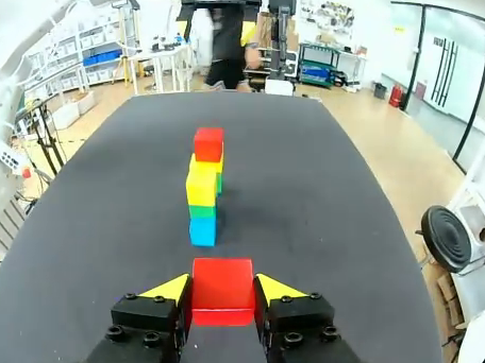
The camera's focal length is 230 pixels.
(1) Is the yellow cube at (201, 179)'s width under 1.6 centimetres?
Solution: no
